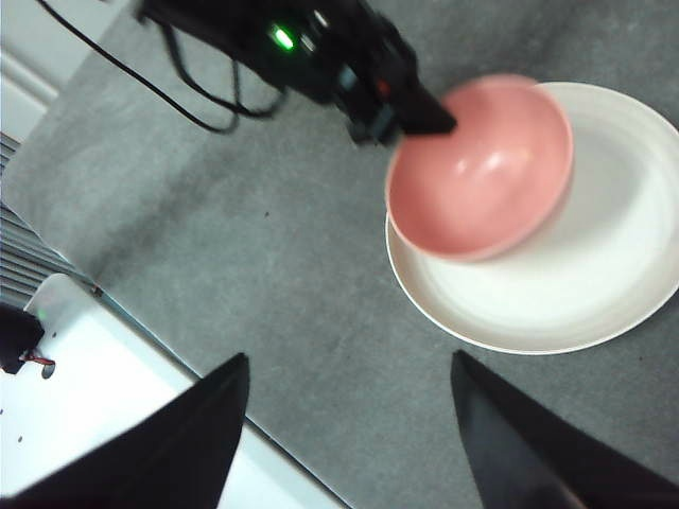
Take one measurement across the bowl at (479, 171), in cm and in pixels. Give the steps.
Physical span ≈ 12.1 cm
Edge pixels: (412, 243), (553, 99)
Span in the image = √((553 - 412)² + (243 - 99)²) = 202 px
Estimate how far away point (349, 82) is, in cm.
27.3
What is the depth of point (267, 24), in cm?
25.9
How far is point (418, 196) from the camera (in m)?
0.34
